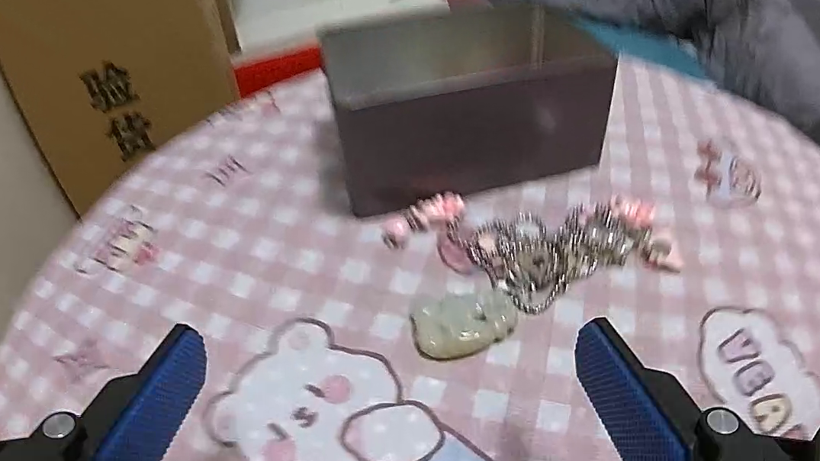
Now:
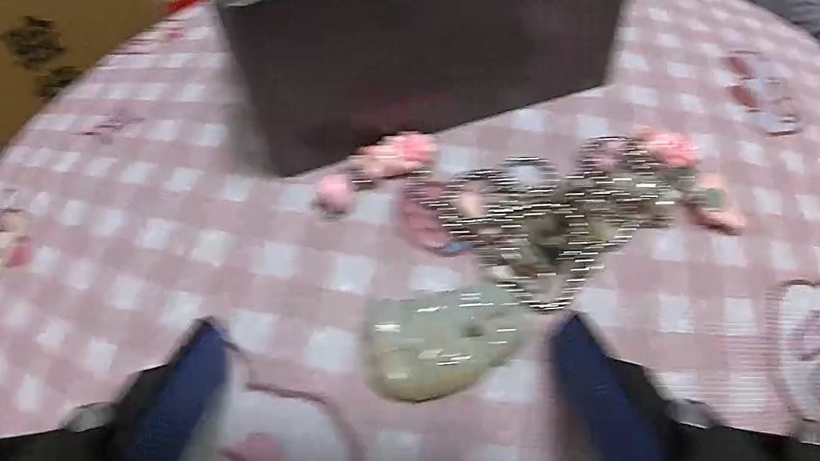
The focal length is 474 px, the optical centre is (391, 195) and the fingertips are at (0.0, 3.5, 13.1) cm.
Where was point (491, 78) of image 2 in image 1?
[508, 161]
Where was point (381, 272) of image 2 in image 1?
[425, 282]
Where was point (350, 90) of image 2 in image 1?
[412, 165]
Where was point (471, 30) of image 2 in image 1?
[496, 131]
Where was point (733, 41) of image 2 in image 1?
[709, 132]
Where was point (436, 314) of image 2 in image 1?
[459, 308]
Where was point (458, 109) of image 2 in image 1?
[483, 180]
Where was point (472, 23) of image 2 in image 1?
[497, 126]
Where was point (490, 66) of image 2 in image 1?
[507, 153]
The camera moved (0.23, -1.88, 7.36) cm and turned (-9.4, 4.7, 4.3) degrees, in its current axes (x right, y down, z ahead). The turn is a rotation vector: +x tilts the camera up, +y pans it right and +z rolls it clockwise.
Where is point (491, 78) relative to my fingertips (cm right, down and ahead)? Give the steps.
Same point in image 1: (508, 161)
Lens distortion: small
With the camera's turn undone = (508, 161) rotated by (9.4, -4.7, -4.3) degrees = (464, 75)
Disparity in x = 464 − 491 = -27 px
Pixels from centre = 464 − 391 = 73 px
Depth = (focal length × move right − pixels from centre × move ahead) ÷ disparity = (474 × 0.23 − 73 × 7.36) ÷ (-27) = (109.02 − 537.28) ÷ (-27) = -428.26 ÷ (-27) = 15.9 cm
Right of the camera ≈ 3.5 cm
Down from the camera ≈ -4.1 cm
From the fingertips = (right, down, depth) − fingertips = (3.5, -4.1, 15.9) − (0.0, 3.5, 13.1) = (3.5, -7.6, 2.8) cm
Between the fingers? no
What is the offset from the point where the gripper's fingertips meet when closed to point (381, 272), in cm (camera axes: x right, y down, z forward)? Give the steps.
Same point in image 1: (425, 282)
Lens distortion: small
With the camera's turn undone = (425, 282) rotated by (9.4, -4.7, -4.3) degrees = (389, 202)
Disparity in y = 202 − 272 = -70 px
Pixels from centre = 202 − 195 = 7 px
Depth = (focal length × move down − pixels from centre × move ahead) ÷ disparity = (474 × (-1.88) − 7 × 7.36) ÷ (-70) = (-891.12 − 51.52) ÷ (-70) = -942.64 ÷ (-70) = 13.5 cm
Right of the camera = (x − centre x) × depth ÷ focal length = (381 − 391) × 13.5 ÷ 474 = -0.3 cm
Down from the camera = (y − centre y) × depth ÷ focal length = (272 − 195) × 13.5 ÷ 474 = 2.2 cm
From the fingertips = (right, down, depth) − fingertips = (-0.3, 2.2, 13.5) − (0.0, 3.5, 13.1) = (-0.3, -1.3, 0.4) cm
Between the fingers? maybe
